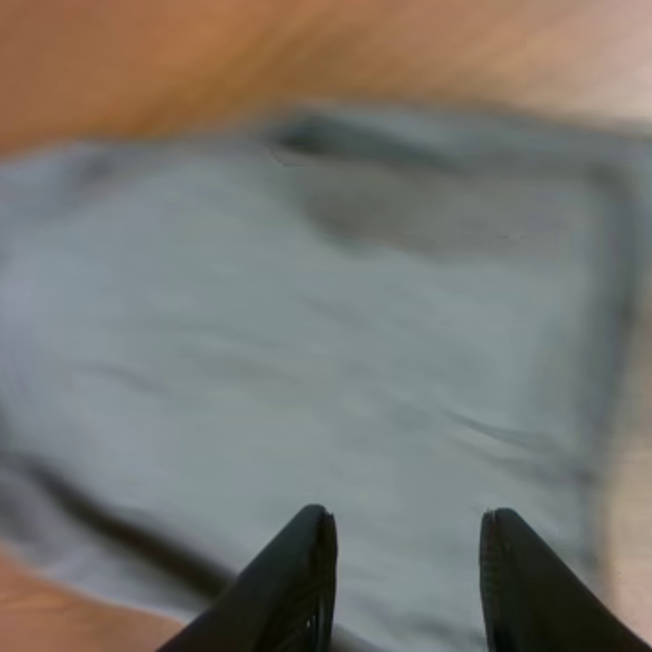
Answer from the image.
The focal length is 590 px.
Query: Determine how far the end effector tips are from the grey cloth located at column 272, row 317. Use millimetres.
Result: roughly 202mm
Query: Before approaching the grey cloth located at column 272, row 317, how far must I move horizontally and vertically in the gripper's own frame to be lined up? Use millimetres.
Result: left: 65mm, then down: 44mm
